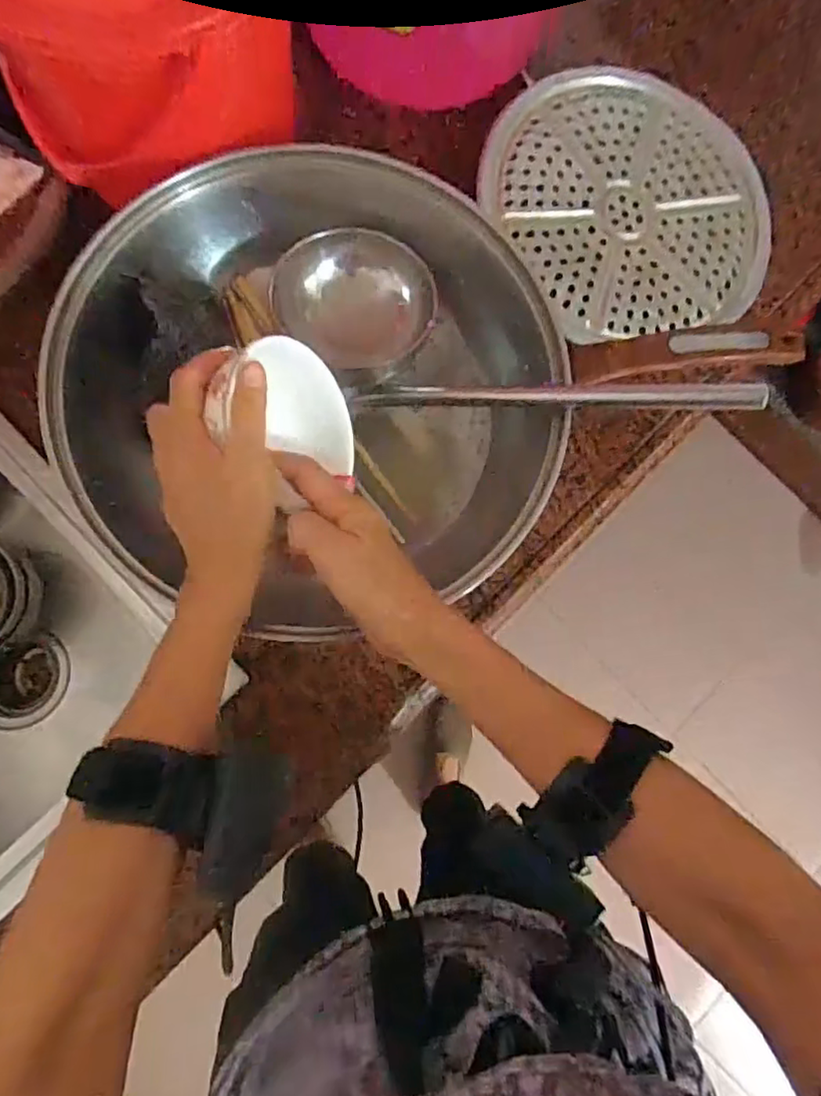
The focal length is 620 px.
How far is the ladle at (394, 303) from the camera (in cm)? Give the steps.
Opposite edges: (312, 234), (761, 410)
Actual size ≈ 34.4 cm
Apparent size = √((761 − 312)² + (410 − 234)²) = 482 px
Depth = focal length × actual size / apparent size = 620 × 34.4 / 482 = 44.2 cm
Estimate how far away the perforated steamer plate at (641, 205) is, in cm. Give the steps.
Opposite edges: (476, 201), (769, 201)
Actual size ≈ 25.6 cm
Apparent size = 769 − 476 = 293 px
Depth = focal length × actual size / apparent size = 620 × 25.6 / 293 = 54.2 cm
